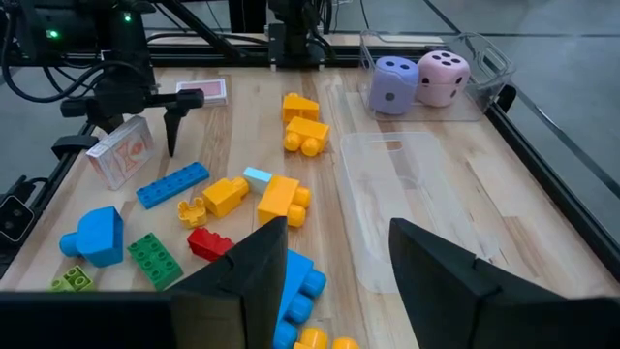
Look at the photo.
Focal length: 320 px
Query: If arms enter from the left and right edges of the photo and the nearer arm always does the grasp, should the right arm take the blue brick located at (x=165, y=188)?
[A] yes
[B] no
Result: B
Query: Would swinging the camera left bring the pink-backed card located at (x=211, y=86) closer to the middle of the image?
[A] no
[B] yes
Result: B
